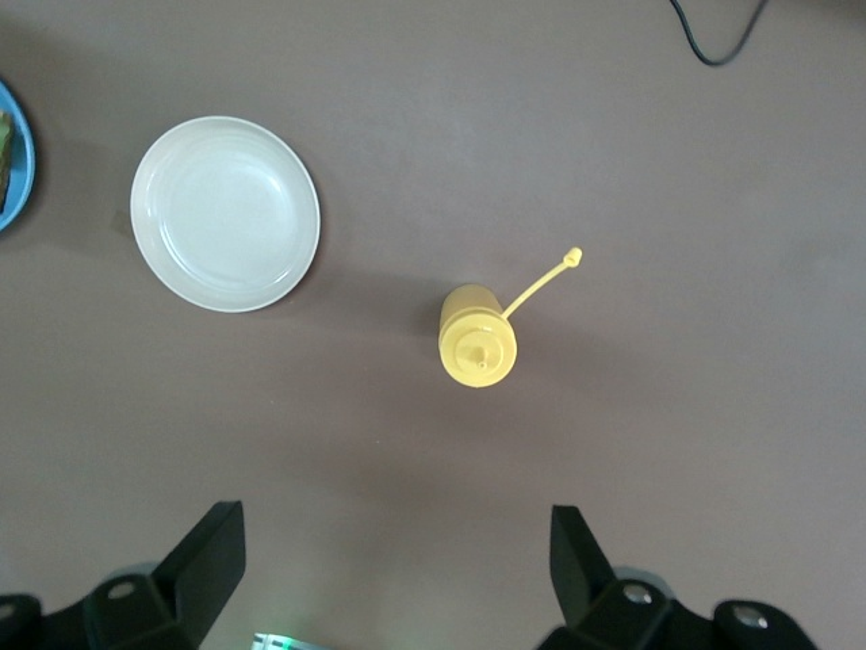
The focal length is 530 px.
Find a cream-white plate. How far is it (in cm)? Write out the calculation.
Location: (223, 203)
Endpoints: (181, 125), (270, 303)
Span in the image = sqrt((270 - 181)**2 + (303 - 125)**2) = 199 px
Real span ~ 20.1 cm
Distance = focal length * real span / span in the image = 530 * 20.1 / 199 = 53.5 cm
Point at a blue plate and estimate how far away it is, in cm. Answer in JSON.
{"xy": [22, 175], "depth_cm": 54.9}
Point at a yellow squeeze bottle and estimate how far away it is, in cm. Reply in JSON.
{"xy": [476, 332], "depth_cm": 41.1}
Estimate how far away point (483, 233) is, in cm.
56.1
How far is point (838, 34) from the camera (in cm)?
51.2
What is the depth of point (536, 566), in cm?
65.0
